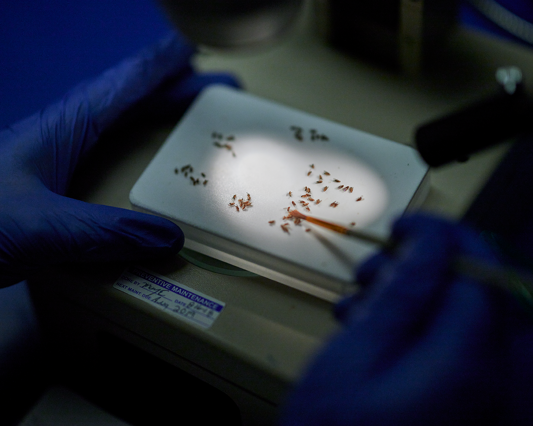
**what is distance of point (119, 152) to the camera
(Unit: cm) Roughly is fine. Write numbers in words.**
thirty-eight centimetres

**Let me know the depth of the white plastic sorting plate. (Unit: cm) Roughly is fine. Write numbers in words.**
thirty-five centimetres

**Check whether the distance from the camera to the white label sticker is below 20 centimetres. Reply YES or NO.**
NO

**Not the pixel distance, the real one: how far is the white label sticker at (169, 296) from the paintbrush at (342, 229)? (Unit: cm) Roughly is fine. Write numbers in words.**
eight centimetres

**The paintbrush at (342, 229) vs point (130, 173), which is nearer the lens?**
the paintbrush at (342, 229)

**How far does the camera sit from point (430, 281)? (Unit: cm) Roughly is fine. Write numbers in words.**
twenty-eight centimetres

**Find the depth of point (143, 323). (Unit: cm) Roughly is fine. Write numbers in words.**
thirty-three centimetres

